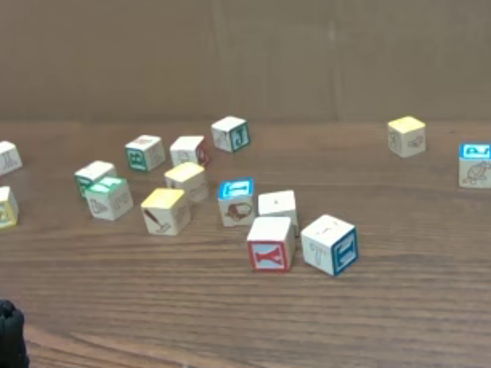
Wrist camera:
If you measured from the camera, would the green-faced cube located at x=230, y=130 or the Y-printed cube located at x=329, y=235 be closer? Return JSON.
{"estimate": "Y-printed cube"}
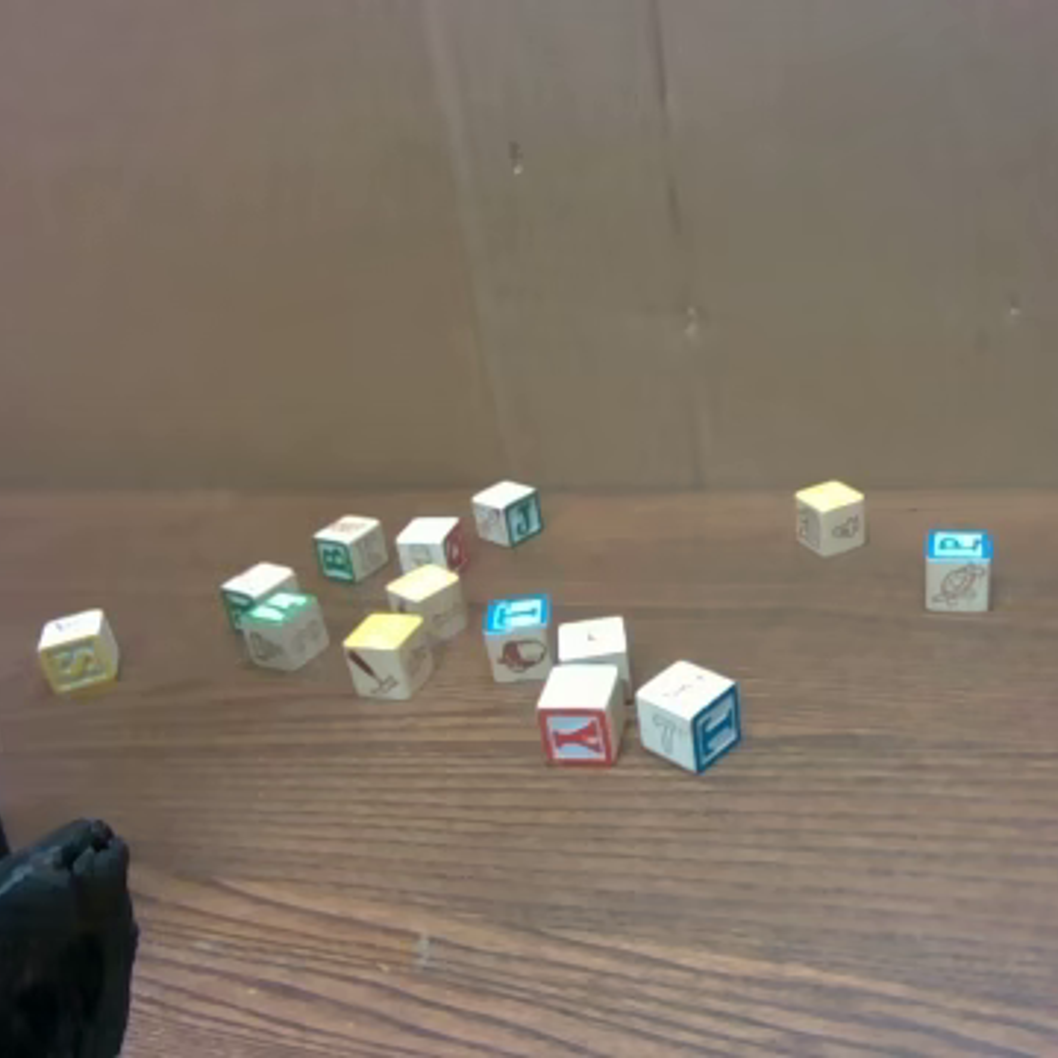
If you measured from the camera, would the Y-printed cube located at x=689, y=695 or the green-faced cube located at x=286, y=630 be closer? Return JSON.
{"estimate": "Y-printed cube"}
